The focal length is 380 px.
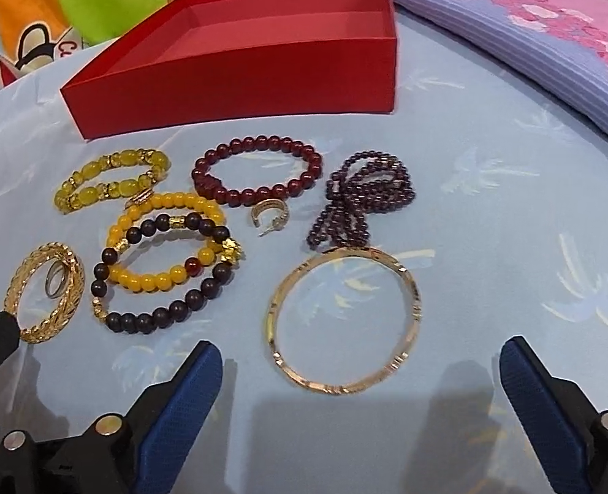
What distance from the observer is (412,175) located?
0.597 ft

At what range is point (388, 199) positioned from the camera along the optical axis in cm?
16.8

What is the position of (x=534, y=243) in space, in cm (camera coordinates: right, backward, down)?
(10.0, -14.5, -0.2)

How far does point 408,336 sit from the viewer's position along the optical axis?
0.129 meters

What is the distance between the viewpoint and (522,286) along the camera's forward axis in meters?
0.133

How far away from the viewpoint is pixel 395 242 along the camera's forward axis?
0.157 meters

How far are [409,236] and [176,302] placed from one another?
0.101 metres

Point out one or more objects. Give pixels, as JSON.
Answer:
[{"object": "thin gold bangle", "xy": [344, 319]}]

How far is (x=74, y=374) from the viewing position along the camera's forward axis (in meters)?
0.138

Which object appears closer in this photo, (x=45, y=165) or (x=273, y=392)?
(x=273, y=392)

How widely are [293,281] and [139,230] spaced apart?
7.8cm

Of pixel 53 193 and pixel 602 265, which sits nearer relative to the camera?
pixel 602 265

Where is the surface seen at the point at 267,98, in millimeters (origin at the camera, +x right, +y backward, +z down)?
(-25, -223, -91)

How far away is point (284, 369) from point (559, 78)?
25.0cm

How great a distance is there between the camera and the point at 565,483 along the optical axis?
0.055 meters

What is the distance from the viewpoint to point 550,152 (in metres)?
0.181

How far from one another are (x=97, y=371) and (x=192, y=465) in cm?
6.0

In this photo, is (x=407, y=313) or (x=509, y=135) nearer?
(x=407, y=313)
